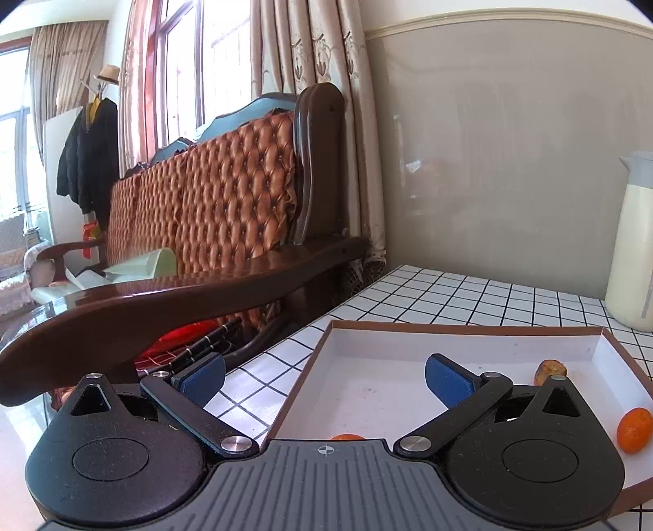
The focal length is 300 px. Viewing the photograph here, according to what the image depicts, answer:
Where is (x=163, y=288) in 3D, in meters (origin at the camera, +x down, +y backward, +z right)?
(0.007, -0.306, -0.182)

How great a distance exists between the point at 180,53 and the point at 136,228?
1.10 meters

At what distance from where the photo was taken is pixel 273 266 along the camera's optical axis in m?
0.44

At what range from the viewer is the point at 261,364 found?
1.067ft

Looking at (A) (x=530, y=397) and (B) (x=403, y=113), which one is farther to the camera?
(B) (x=403, y=113)

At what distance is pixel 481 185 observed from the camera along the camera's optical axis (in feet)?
1.67

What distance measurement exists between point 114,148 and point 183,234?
4.514 ft

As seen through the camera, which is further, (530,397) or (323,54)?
(323,54)

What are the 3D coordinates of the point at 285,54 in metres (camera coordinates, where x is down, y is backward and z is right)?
(-0.545, -0.577, -0.098)

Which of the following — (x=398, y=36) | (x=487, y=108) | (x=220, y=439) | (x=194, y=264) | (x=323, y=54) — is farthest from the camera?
(x=194, y=264)

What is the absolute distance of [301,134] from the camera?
0.52 m

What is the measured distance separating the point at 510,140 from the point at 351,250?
1.238 feet

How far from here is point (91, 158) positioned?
140.6 cm

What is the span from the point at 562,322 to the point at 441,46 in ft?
1.82

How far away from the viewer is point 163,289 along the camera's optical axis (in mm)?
301

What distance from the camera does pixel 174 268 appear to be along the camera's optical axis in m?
0.79

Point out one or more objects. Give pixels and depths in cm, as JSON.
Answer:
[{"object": "tufted wooden sofa", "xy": [229, 229], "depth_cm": 64.7}, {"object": "shallow white box", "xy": [461, 351], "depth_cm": 28.8}]

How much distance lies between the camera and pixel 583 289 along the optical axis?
0.42 metres
